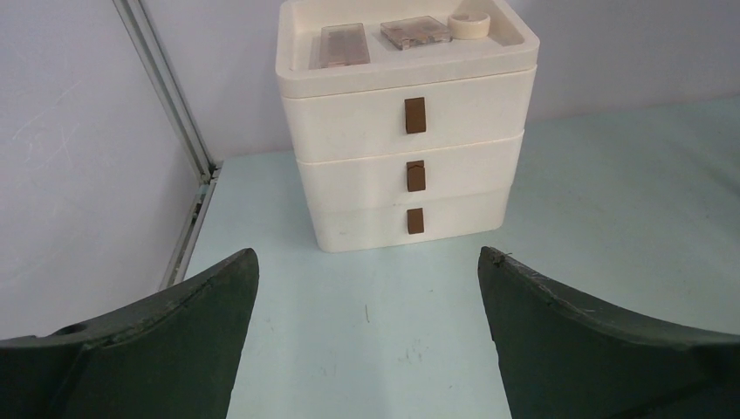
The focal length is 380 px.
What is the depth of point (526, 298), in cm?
10.2
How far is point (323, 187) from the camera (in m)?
0.444
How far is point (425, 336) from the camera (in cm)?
41.9
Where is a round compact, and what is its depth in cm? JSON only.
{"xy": [469, 25], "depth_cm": 41.9}
